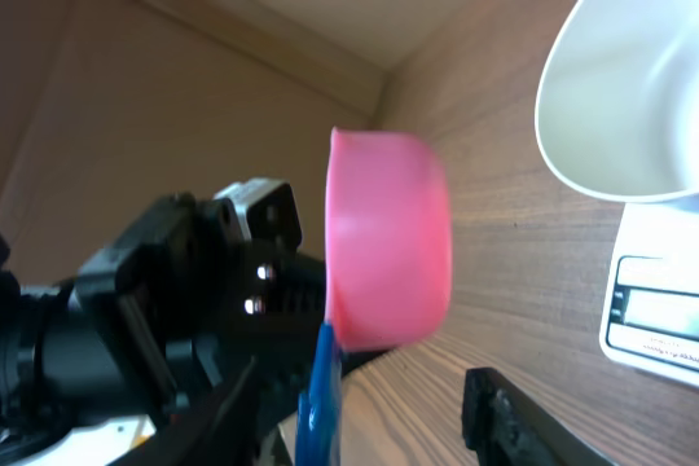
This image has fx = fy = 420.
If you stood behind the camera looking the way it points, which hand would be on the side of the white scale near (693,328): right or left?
Right.
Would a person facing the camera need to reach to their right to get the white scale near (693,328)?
No.
